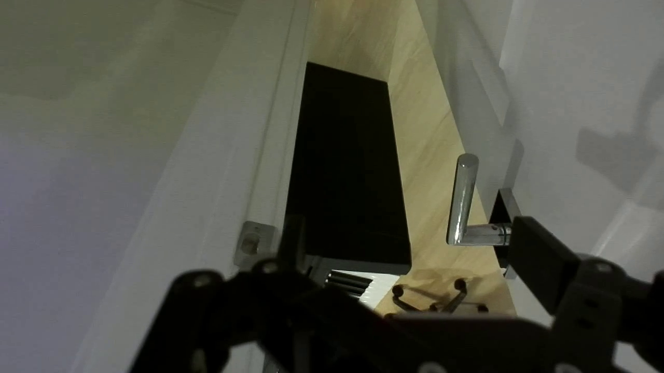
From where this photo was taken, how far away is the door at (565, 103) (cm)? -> 32.2 centimeters
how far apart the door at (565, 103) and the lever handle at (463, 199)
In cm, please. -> 11.9 centimeters
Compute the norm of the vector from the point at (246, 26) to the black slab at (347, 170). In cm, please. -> 38.0 centimeters
